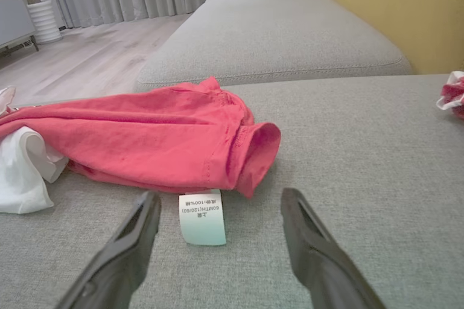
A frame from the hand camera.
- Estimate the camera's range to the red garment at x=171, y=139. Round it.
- 23 centimeters
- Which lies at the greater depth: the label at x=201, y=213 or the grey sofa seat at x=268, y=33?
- the grey sofa seat
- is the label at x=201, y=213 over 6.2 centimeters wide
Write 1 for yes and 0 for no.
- 0
